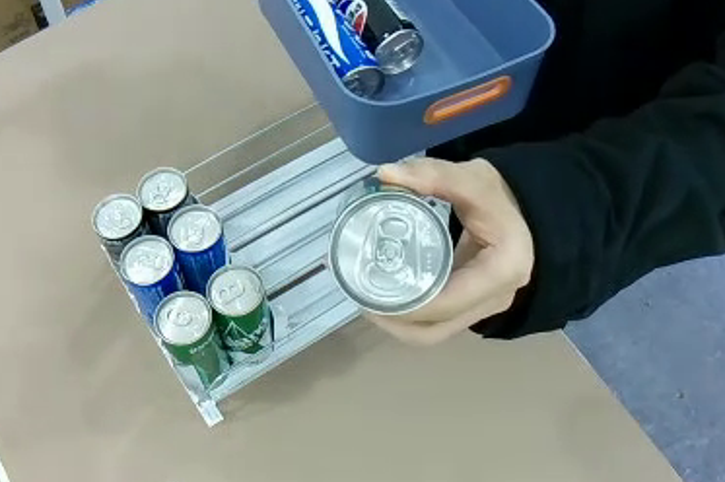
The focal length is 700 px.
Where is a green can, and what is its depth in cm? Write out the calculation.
Location: (185, 325)
Opposite edges: (165, 349), (216, 331)
Span in the image = √((216 - 165)² + (349 - 331)²) = 54 px
Actual span ≈ 4.8 cm
Depth = focal length · actual span / span in the image = 700 · 4.8 / 54 = 62.2 cm
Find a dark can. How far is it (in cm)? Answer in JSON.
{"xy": [391, 37], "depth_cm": 57.2}
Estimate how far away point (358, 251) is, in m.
0.356
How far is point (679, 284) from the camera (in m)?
1.837
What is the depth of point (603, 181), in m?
0.430
